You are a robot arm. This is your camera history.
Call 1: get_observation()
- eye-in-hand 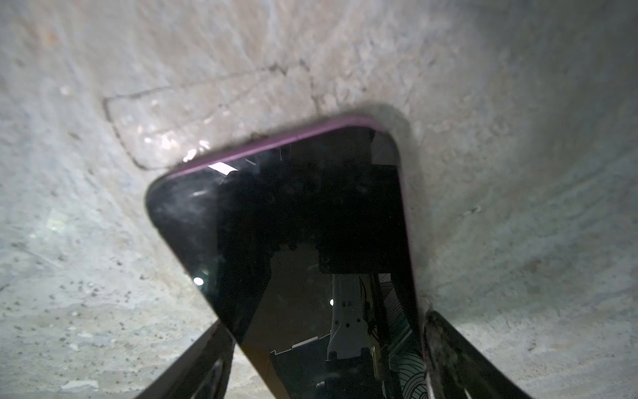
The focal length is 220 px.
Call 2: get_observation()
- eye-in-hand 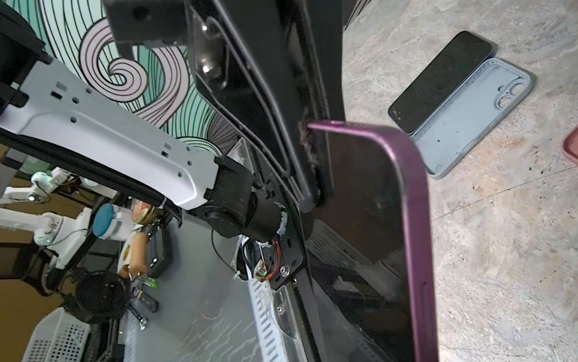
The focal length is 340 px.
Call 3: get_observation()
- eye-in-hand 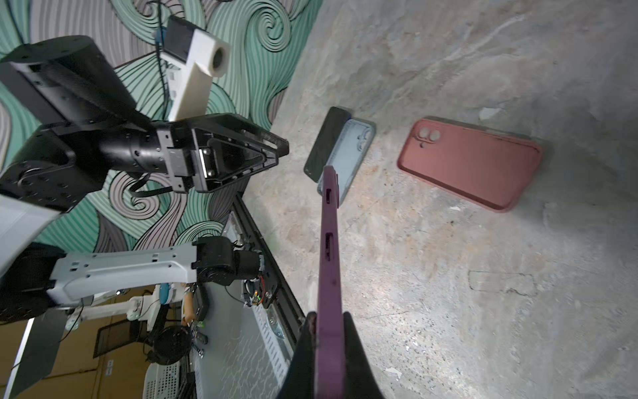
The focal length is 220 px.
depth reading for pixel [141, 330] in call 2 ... 75 cm
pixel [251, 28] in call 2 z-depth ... 11 cm
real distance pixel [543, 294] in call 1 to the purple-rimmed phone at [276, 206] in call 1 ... 11 cm
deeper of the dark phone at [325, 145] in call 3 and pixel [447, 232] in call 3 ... the dark phone at [325, 145] in call 3
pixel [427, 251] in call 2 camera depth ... 7 cm
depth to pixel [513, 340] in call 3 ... 21 cm
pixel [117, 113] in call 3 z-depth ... 22 cm
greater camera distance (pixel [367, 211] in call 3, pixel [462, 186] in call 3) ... pixel [367, 211] in call 3
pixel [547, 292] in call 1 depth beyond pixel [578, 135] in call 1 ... 3 cm
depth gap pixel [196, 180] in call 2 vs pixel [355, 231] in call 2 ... 34 cm
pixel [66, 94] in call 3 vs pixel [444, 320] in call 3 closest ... pixel [66, 94] in call 3
